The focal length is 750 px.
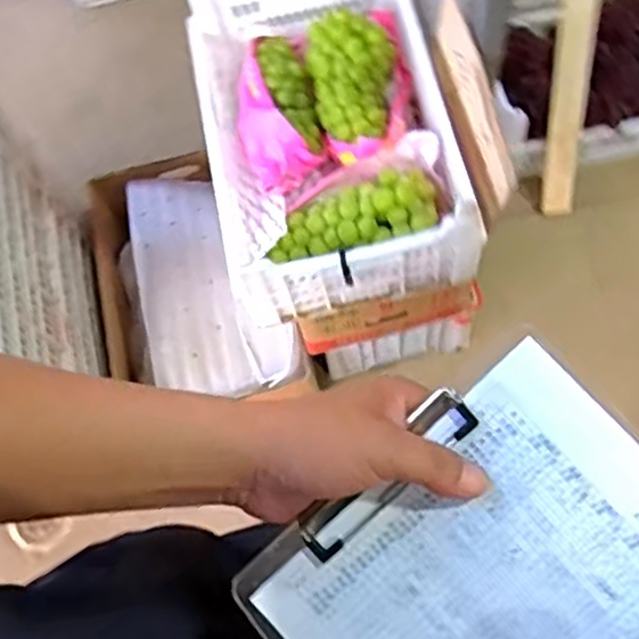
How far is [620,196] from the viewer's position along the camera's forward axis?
4.954ft

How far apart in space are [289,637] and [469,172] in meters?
0.744

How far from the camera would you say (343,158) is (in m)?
1.039

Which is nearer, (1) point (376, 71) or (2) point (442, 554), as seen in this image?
(2) point (442, 554)

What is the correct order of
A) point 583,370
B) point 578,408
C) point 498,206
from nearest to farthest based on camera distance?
point 578,408
point 498,206
point 583,370

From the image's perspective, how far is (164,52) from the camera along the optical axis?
174.2 cm

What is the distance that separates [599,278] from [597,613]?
1.175 m

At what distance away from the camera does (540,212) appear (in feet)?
4.889

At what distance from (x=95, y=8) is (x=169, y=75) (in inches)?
9.14

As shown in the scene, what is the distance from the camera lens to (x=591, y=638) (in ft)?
1.225

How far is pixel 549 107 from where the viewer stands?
1.361m

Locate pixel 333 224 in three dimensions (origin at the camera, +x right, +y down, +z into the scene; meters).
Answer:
(0.018, -0.124, 0.974)

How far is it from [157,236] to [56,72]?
0.707m

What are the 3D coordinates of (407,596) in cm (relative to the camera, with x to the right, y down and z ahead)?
(4.6, 14.5, 39.9)

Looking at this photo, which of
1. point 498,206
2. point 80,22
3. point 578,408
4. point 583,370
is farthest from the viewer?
point 80,22

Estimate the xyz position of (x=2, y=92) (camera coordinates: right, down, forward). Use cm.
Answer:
(-73.7, -52.9, 174.8)

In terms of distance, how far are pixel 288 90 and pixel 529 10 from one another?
77.1 centimetres

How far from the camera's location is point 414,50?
1101 mm

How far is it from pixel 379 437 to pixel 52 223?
3.253 feet

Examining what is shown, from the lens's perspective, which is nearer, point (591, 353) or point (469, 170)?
point (469, 170)

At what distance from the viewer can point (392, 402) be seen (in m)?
0.393

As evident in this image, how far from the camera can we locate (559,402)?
14.97 inches

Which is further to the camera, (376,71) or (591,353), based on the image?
(591,353)
